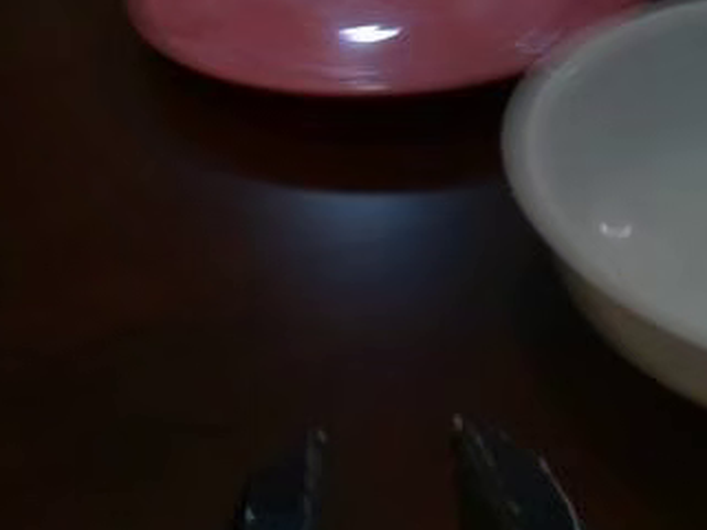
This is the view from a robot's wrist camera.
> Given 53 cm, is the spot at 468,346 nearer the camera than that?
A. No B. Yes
B. Yes
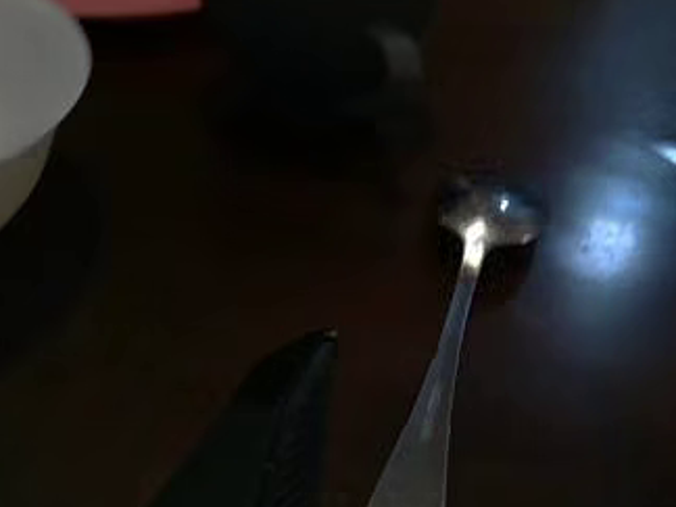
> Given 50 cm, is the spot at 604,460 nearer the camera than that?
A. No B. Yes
B. Yes
